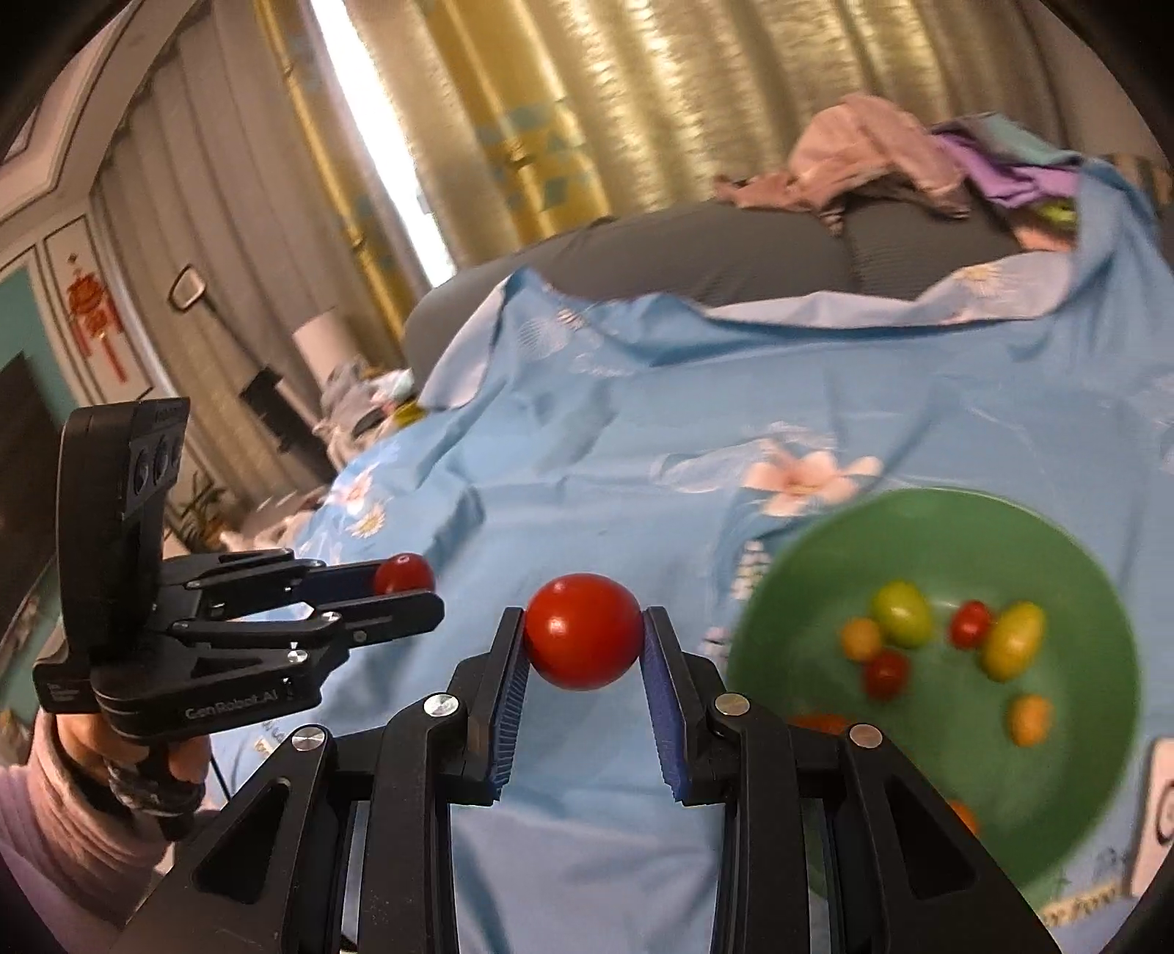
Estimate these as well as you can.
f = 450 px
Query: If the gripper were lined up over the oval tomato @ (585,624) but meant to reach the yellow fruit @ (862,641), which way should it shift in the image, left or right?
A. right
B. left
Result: A
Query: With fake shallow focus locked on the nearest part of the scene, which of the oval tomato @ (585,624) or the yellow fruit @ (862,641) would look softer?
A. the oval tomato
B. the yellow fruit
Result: B
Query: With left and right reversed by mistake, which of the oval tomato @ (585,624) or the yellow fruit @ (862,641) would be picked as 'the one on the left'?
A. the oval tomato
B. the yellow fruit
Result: B
